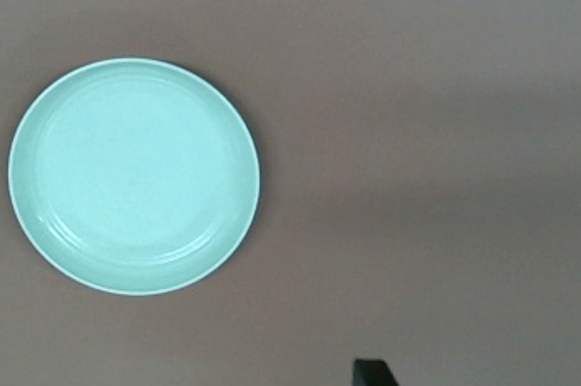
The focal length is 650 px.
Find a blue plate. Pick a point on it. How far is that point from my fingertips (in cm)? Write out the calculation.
Where the fingertips would meet: at (167, 373), depth ≈ 16.4 cm
Blue plate: at (133, 161), depth ≈ 52.9 cm
Forward = object depth - fingertip depth = 52.9 - 16.4 = 36.5 cm
Right of the fingertips ≈ -5.2 cm
Down from the fingertips ≈ -4.1 cm
Straight-line distance = √(forward² + right² + down²) = √(36.5² + (-5.2)² + (-4.1)²) = 37.1 cm
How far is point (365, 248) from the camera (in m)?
0.553
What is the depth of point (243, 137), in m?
0.506
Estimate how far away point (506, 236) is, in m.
0.550
